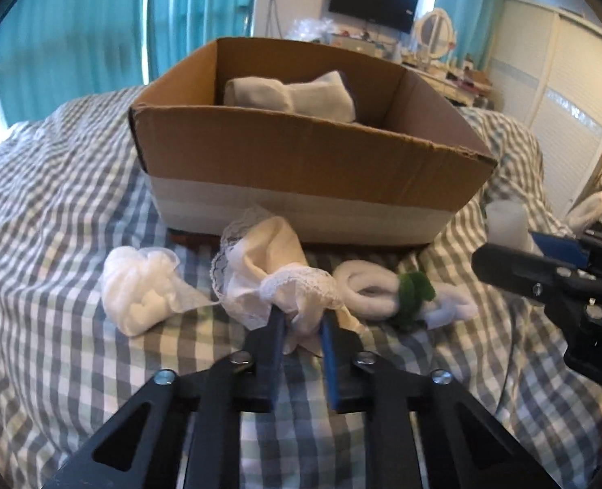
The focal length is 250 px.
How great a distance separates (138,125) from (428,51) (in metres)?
2.370

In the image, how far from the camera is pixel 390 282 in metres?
0.143

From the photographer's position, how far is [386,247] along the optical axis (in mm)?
181

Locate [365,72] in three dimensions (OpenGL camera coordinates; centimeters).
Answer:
(7.1, 18.9, -22.2)

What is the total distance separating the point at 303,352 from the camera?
4.68 inches

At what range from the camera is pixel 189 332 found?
4.56 inches

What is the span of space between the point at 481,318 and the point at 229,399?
185mm

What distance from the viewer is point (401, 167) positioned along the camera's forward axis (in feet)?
0.381

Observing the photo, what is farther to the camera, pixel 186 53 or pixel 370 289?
pixel 186 53

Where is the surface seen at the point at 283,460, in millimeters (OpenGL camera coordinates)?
(-8, -103, -86)

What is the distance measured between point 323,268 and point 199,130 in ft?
0.383

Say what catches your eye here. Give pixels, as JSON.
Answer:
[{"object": "lace-trimmed cloth", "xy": [271, 275]}]

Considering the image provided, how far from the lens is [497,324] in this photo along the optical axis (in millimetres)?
148

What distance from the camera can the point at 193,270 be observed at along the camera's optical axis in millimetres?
151

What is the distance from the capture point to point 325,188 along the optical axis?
12.5 cm

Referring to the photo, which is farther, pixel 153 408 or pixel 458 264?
pixel 458 264

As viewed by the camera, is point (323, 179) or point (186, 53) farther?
point (186, 53)

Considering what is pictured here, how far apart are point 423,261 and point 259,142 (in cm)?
15.6
